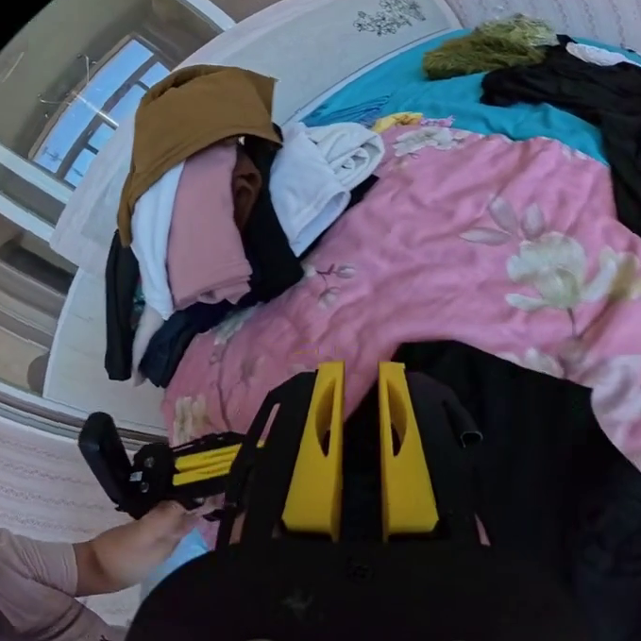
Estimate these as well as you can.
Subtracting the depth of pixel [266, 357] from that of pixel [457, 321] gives -13.0 cm.
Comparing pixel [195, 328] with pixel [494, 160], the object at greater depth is pixel [195, 328].
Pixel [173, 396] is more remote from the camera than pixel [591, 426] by 37.5 cm.
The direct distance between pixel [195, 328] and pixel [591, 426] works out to 57.1 cm.
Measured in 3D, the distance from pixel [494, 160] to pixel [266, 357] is 38.2 cm.
